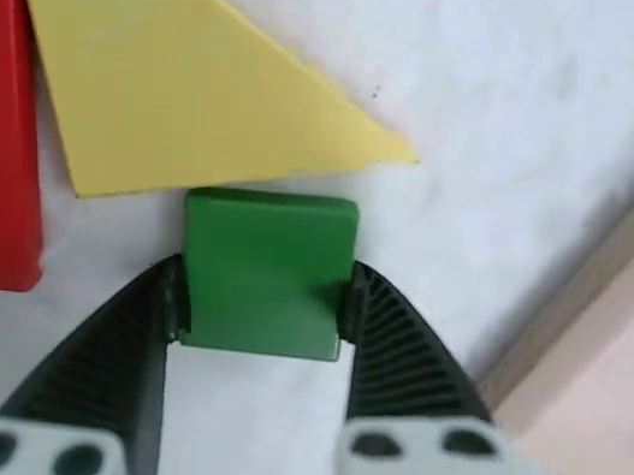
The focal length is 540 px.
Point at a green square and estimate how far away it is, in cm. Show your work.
Position in the image: (267, 262)
Opposite edges: (183, 264), (345, 281)
Apparent span = sqrt((345 - 183)**2 + (281 - 264)**2) = 163 px
Actual span ~ 3.6 cm
Distance from the camera = focal length * actual span / apparent span = 540 * 3.6 / 163 = 11.9 cm
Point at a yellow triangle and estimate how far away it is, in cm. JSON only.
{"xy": [166, 81], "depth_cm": 10.5}
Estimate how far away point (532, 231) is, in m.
0.122
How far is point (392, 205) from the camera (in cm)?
12.0
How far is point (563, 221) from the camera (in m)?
0.121
